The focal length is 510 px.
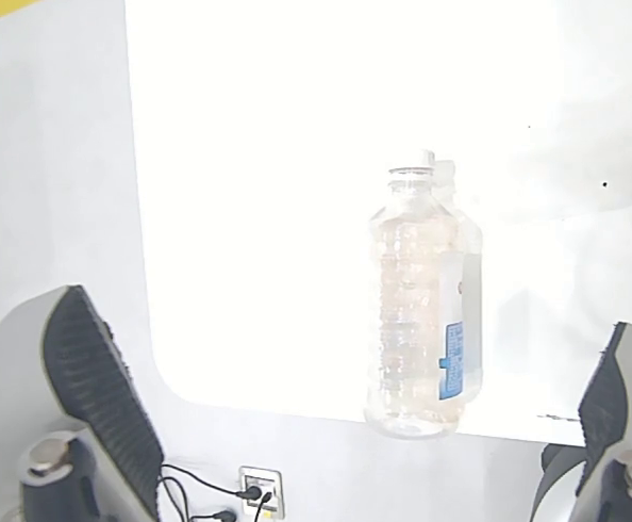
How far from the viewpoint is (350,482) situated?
1038 mm

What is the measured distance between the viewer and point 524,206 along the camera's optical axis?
0.325 meters

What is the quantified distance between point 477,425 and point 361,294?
0.413 ft

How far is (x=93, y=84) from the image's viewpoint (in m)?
1.291

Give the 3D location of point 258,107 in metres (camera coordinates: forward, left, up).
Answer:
(0.415, 0.045, 0.121)

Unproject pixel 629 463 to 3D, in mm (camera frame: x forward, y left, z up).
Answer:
(83, -56, -36)

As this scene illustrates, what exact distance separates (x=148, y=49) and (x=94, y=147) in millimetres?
922

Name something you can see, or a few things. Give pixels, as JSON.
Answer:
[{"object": "clear plastic bottle", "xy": [415, 291]}]

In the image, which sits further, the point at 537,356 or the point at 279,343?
the point at 279,343

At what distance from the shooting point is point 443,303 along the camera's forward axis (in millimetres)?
305

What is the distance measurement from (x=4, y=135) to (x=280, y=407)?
137.7cm

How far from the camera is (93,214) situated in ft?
4.269

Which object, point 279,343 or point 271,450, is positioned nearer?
point 279,343

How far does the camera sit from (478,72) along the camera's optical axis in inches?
13.25

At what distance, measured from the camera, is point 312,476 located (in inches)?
42.31

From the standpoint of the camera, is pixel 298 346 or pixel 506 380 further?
pixel 298 346

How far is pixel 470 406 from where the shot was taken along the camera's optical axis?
0.346 m

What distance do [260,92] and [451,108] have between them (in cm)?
15.4
